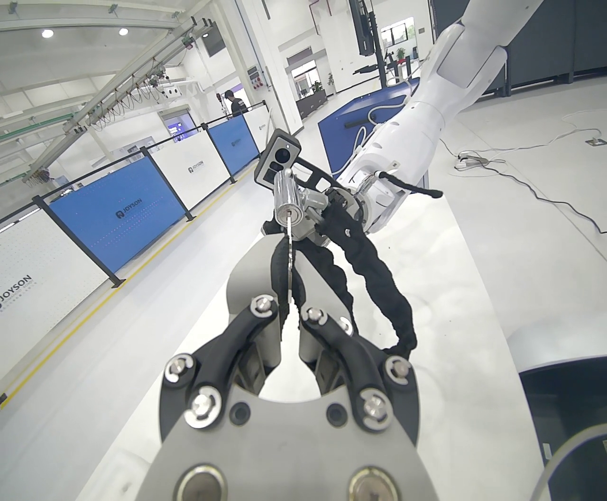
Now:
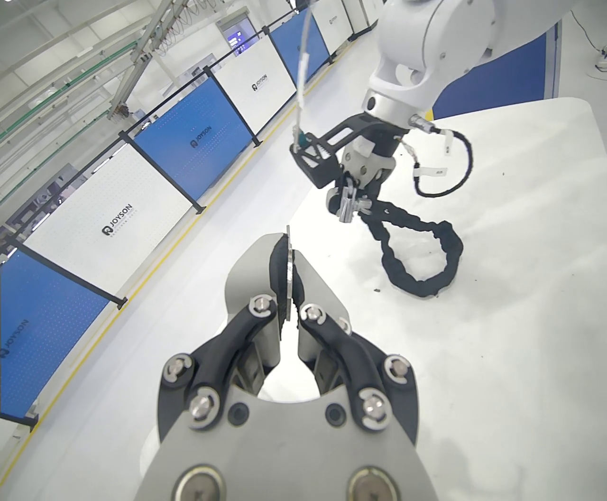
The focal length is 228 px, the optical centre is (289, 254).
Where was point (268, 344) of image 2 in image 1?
on the gripper
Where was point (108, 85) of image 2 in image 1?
[31, 149]
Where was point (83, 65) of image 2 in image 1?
[7, 126]
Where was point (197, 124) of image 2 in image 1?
[126, 195]
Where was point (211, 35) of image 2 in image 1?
[152, 122]
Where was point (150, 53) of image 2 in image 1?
[85, 127]
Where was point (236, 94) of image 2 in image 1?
[172, 174]
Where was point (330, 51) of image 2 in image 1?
[259, 150]
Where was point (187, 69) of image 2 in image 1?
[123, 146]
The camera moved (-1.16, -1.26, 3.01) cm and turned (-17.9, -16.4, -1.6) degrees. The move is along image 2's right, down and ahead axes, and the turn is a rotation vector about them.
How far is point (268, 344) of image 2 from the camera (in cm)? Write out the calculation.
Match in image 1: it moves with the camera, so can't triangulate
Depth by eye ~ 9.1 cm
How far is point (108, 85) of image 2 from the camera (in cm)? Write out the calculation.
Match in image 1: (31, 149)
Lens distortion: too large to triangulate
Depth by eye ~ 414.3 cm
